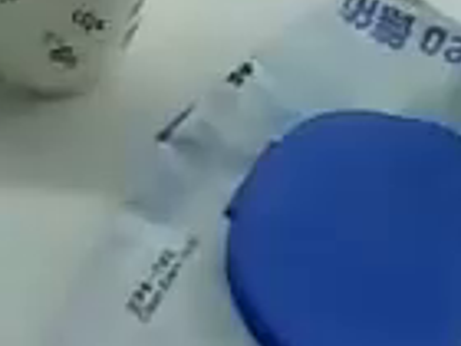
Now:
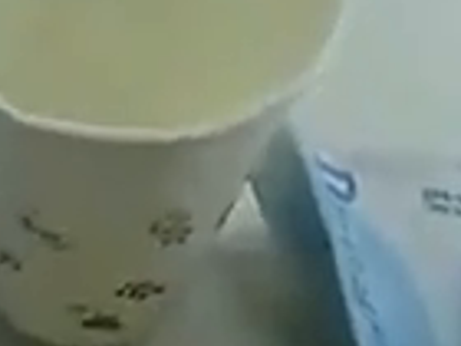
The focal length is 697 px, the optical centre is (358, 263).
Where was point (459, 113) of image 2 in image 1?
out of view
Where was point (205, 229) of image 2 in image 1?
out of view
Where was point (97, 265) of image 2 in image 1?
out of view
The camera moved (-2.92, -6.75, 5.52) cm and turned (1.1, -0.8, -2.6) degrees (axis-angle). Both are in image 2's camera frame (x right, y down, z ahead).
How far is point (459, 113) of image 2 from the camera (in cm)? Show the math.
Match in image 1: out of view, so can't triangulate
Depth ~ 22.6 cm
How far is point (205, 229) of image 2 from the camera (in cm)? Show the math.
Match in image 1: out of view, so can't triangulate
Depth ~ 10.7 cm
